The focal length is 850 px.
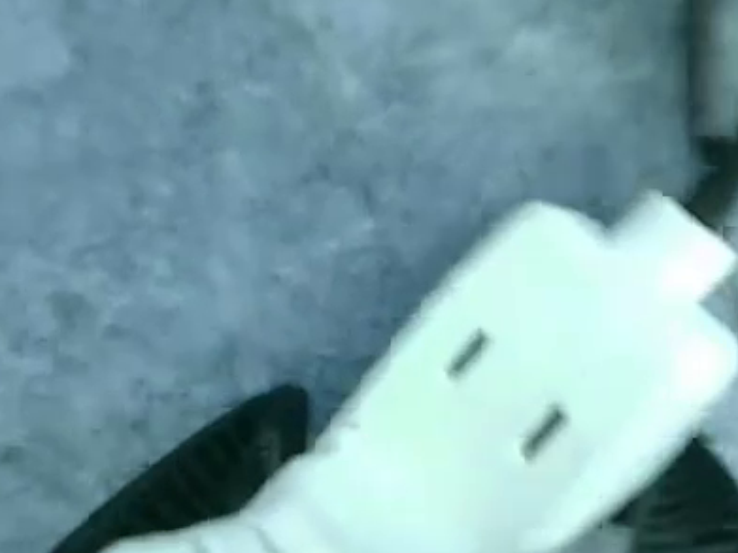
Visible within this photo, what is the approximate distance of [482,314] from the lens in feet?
0.331

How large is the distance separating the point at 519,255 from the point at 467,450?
0.025 metres

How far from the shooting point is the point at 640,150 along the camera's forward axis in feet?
0.347

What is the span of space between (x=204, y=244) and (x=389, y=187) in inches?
1.00

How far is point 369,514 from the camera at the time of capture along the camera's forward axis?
4.13 inches

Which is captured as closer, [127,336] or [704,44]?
[704,44]

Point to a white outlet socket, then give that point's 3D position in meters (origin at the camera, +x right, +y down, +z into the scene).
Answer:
[550, 351], at (0.021, 0.009, 0.101)

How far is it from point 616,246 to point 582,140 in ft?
0.050

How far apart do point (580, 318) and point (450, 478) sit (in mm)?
26

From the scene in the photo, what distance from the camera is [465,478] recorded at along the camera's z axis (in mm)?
105

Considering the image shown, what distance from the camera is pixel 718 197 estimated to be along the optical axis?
3.81 inches

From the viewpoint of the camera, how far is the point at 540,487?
103 mm

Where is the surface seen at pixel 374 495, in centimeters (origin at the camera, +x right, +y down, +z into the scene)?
(0.1, 2.7, 10.6)

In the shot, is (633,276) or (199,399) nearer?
(633,276)

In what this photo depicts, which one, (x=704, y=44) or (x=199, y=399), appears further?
(x=199, y=399)

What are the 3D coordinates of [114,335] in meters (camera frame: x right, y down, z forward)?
(-0.035, 0.008, 0.117)

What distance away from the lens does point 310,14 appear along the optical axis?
9.9 cm

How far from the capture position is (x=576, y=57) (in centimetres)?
10.1
